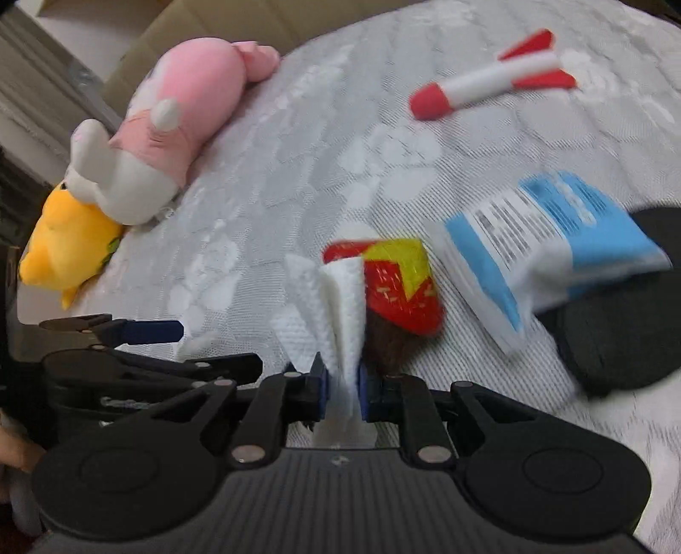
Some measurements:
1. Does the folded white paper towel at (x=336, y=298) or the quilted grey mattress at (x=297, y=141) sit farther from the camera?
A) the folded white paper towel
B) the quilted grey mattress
B
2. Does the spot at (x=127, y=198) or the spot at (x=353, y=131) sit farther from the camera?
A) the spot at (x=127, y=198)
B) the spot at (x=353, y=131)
A
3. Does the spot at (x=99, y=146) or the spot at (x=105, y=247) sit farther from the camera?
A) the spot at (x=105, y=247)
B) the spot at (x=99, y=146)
A
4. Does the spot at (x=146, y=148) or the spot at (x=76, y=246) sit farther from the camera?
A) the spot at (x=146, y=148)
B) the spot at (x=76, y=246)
B
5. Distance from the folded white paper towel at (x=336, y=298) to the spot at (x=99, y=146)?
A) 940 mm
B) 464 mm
B
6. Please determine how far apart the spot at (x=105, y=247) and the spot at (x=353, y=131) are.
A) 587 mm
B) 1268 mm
A
